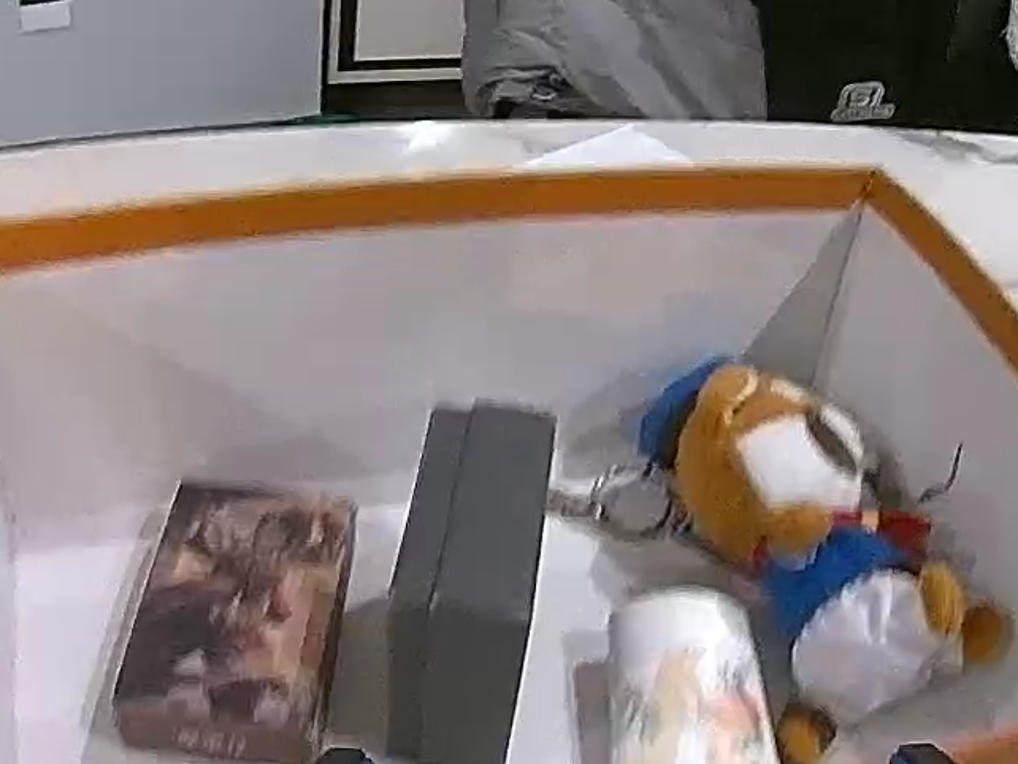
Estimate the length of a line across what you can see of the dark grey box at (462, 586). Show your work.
Actual span: about 3.3 cm
Edge pixels: (393, 577), (533, 597)
Apparent span = sqrt((533 - 393)^2 + (597 - 577)^2) = 141 px
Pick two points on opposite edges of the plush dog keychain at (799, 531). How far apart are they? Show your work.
Actual span: about 11.6 cm
Edge pixels: (699, 366), (899, 697)
Apparent span = sqrt((899 - 699)^2 + (697 - 366)^2) = 387 px
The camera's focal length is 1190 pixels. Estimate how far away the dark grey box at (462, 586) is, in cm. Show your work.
Depth = focal length * actual span / apparent span = 1190 * 3.3 / 141 = 27.9 cm
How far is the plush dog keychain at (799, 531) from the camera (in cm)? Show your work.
Depth = focal length * actual span / apparent span = 1190 * 11.6 / 387 = 35.7 cm
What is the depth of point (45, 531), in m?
0.347
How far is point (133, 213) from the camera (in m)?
0.296
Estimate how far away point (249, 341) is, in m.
0.337
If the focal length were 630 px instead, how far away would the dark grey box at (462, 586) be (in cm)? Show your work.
Depth = focal length * actual span / apparent span = 630 * 3.3 / 141 = 14.7 cm
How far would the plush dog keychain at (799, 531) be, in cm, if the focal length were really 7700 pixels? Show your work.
Depth = focal length * actual span / apparent span = 7700 * 11.6 / 387 = 230.8 cm
